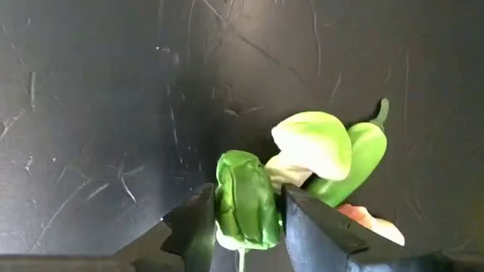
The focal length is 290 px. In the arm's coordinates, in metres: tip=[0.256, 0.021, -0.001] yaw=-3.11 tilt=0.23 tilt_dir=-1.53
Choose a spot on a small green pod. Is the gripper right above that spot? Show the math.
Small green pod: pixel (247, 202)
Going straight down, the gripper lands at: (251, 198)
Error right in the picture ≈ -0.003 m
Error up in the picture ≈ 0.003 m
Picture right, in the arm's axes = (cos(yaw), sin(yaw)) = (cos(-3.11), sin(-3.11)) = (-1.000, -0.032)
Picture up, in the arm's axes = (-sin(yaw), cos(yaw)) = (0.032, -1.000)
Move = error right × picture right + error up × picture up = -0.003 × (-1.000, -0.032) + 0.003 × (0.032, -1.000) = (0.003, -0.003) m
Goal = tip + move = (0.256, 0.021) + (0.003, -0.003) = (0.259, 0.018) m
Distance to move = √(0.003² + (-0.003)²) = 0.004 m
Lined up (within 0.02 m)? 0.004 < 0.02, so yes
